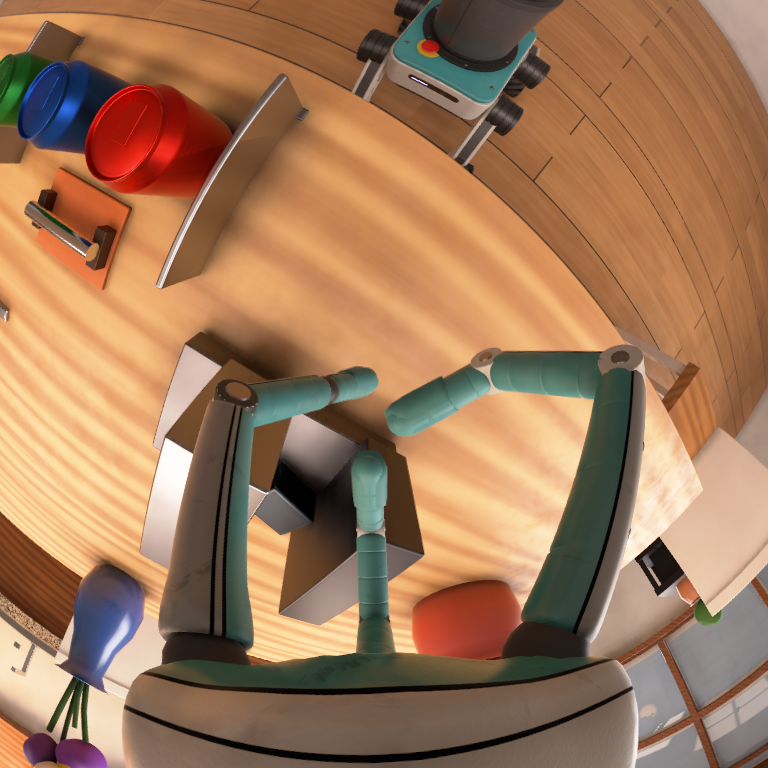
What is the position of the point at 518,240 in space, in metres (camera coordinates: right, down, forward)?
(0.105, -0.112, 0.225)

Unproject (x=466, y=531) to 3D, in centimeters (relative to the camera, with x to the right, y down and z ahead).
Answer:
(10.2, 18.3, 37.0)

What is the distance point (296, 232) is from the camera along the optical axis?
21.4 cm

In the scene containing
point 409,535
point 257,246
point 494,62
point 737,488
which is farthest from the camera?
point 737,488

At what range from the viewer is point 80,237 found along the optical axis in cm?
16.0

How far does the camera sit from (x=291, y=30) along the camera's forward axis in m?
0.56

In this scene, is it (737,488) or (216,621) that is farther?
(737,488)

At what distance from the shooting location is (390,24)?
0.58 m

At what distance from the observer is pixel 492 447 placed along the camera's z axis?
312 mm

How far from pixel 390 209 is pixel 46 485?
63.5 cm

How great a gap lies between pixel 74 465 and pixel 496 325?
1.768ft

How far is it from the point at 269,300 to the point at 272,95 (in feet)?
0.49

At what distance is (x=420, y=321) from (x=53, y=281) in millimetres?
367

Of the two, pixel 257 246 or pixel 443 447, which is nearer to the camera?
pixel 257 246

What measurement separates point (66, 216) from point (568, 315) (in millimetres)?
470

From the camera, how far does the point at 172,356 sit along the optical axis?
0.25 m

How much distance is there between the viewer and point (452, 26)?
0.30m

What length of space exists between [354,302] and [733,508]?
1333 mm

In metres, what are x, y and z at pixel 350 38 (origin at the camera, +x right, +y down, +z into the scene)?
(-0.103, -1.064, 0.601)

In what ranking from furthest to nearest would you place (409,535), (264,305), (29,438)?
1. (29,438)
2. (264,305)
3. (409,535)

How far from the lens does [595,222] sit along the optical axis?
905mm

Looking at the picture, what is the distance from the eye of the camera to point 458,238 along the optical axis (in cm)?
22.3

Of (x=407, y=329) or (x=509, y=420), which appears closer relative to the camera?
(x=407, y=329)
